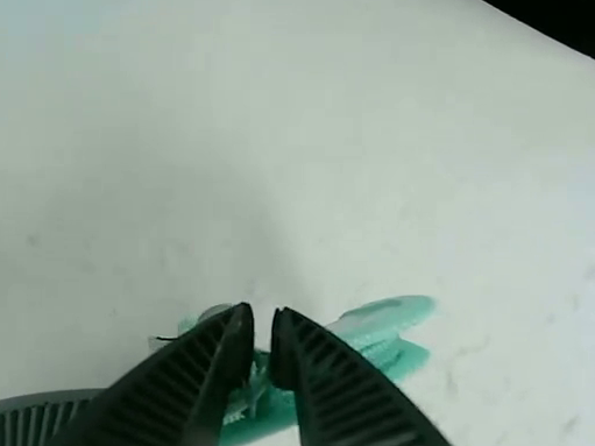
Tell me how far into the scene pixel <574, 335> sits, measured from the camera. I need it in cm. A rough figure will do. 34 centimetres
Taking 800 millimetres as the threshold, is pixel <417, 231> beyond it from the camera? no
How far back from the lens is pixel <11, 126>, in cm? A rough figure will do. 35 centimetres
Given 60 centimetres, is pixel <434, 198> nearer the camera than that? yes
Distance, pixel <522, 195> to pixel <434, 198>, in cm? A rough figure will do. 6 centimetres
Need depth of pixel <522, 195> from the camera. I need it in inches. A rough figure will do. 14 inches
